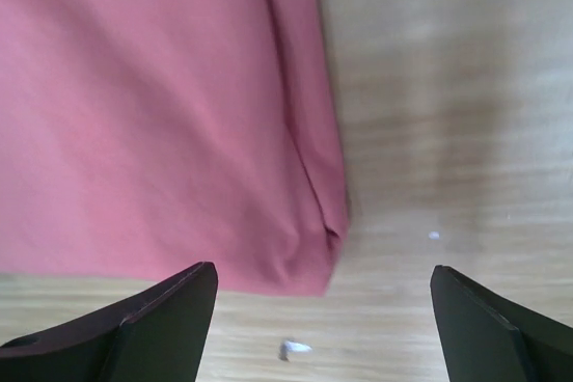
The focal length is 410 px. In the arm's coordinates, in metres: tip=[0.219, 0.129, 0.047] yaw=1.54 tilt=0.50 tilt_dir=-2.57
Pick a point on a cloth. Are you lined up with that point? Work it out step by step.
Cloth: pixel (166, 137)
Going straight down, the gripper lands at: (343, 233)
Gap right in the picture ≈ -0.081 m
Gap up in the picture ≈ 0.037 m
Picture right, in the arm's axes = (cos(yaw), sin(yaw)) = (cos(1.54), sin(1.54)) = (0.031, 1.000)
Picture up, in the arm's axes = (-sin(yaw), cos(yaw)) = (-1.000, 0.031)
Move = gap right × picture right + gap up × picture up = -0.081 × (0.031, 1.000) + 0.037 × (-1.000, 0.031) = (-0.040, -0.080) m
Target = tip + move = (0.219, 0.129) + (-0.040, -0.080) = (0.179, 0.049) m
Length of the move = √((-0.040)² + (-0.080)²) = 0.089 m
Lined up (within 0.02 m)? 0.089 ≥ 0.02, so no
